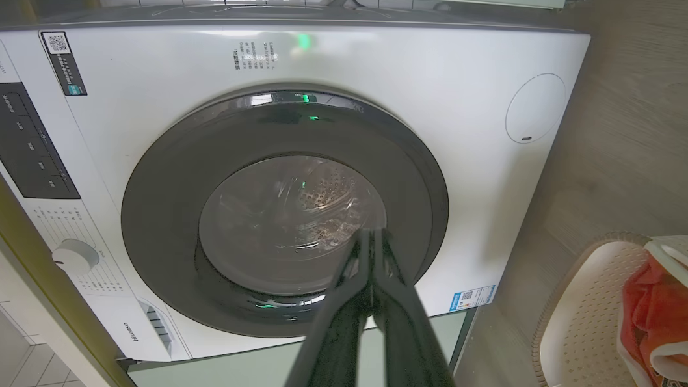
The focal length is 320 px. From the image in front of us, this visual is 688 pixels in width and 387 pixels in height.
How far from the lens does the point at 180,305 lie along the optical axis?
0.510m

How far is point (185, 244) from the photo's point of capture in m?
0.470

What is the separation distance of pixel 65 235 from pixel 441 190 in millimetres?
548

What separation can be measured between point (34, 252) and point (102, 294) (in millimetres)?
115

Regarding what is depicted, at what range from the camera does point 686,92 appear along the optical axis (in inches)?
12.86

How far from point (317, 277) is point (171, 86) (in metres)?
0.381

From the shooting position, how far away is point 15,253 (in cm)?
47.0

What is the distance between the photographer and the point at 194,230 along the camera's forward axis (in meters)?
0.465

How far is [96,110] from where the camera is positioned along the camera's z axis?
39.6cm

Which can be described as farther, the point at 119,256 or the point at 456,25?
the point at 119,256

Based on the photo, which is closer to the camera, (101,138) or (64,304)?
(101,138)

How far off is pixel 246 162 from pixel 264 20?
0.568ft

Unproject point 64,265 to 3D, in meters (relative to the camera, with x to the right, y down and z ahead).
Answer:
(-0.410, 0.106, 0.491)

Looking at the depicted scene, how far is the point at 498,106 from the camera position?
445mm

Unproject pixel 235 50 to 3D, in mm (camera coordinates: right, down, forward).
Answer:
(-127, -167, 376)

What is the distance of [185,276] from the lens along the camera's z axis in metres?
0.493

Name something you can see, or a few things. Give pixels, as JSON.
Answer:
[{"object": "basket", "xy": [579, 335]}]
